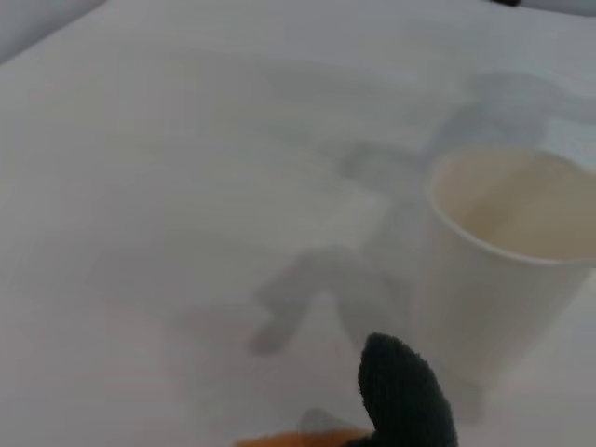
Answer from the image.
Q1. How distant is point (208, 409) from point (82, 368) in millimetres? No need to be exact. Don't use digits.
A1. fifty-seven millimetres

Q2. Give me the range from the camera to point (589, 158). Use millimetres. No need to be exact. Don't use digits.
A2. three hundred ninety-nine millimetres

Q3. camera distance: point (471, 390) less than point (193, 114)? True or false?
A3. true

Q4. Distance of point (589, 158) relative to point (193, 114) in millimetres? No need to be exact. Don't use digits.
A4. two hundred seventy-nine millimetres

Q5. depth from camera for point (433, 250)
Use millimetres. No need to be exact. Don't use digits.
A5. two hundred fifteen millimetres

